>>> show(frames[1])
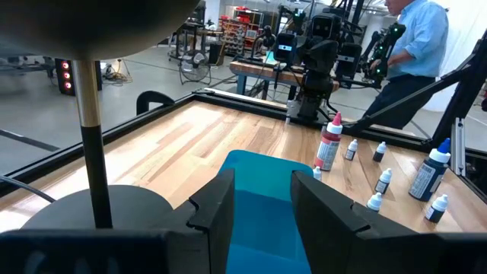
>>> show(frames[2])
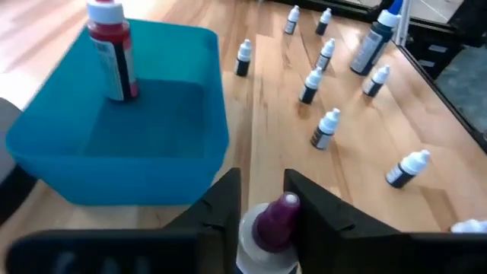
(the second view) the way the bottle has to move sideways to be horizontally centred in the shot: right.
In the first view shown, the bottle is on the right.
